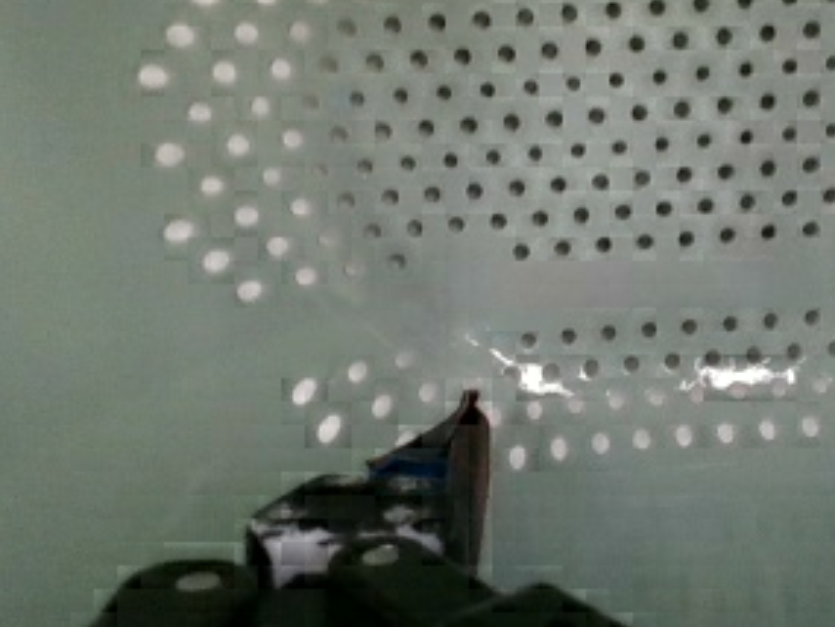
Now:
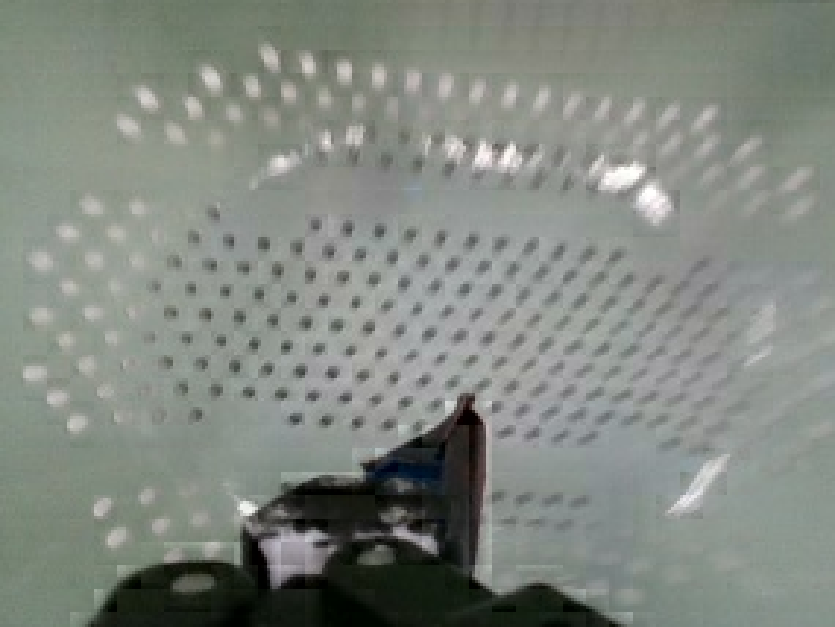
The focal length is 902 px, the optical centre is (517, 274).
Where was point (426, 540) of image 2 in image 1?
on the gripper
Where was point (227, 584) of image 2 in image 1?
on the gripper
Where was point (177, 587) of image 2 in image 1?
on the gripper
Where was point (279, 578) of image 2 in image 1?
on the gripper
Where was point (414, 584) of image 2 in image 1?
on the gripper
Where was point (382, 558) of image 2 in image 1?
on the gripper
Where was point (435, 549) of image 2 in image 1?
on the gripper
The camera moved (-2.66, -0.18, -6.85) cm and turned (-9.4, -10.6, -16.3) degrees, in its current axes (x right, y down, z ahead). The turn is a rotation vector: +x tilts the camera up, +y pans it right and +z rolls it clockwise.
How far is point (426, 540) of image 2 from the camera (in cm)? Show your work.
In image 1: it moves with the camera, so can't triangulate
Depth ≈ 10.9 cm
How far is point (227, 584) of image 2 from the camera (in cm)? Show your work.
In image 1: it moves with the camera, so can't triangulate
Depth ≈ 9.6 cm
